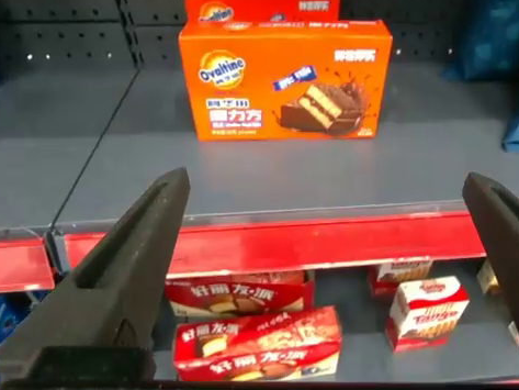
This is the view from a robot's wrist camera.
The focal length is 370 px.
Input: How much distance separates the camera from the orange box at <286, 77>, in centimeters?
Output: About 33 cm.
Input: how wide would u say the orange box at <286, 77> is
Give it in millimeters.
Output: About 106 mm.
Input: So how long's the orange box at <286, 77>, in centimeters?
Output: About 18 cm.
